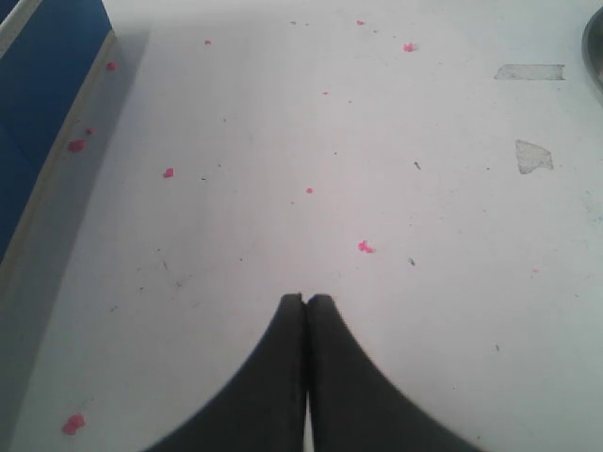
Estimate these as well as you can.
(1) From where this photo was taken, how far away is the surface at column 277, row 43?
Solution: Roughly 39.9 centimeters from the viewpoint.
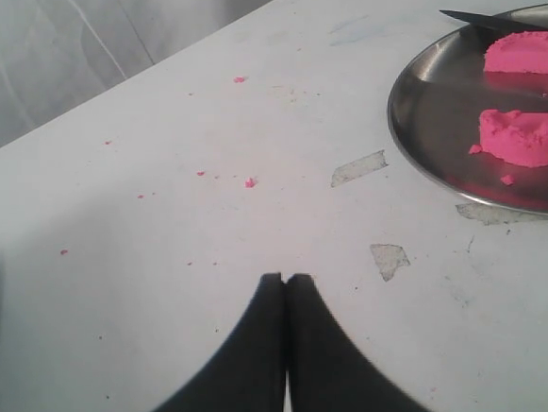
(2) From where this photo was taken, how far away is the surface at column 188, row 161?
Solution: Roughly 45.1 centimeters from the viewpoint.
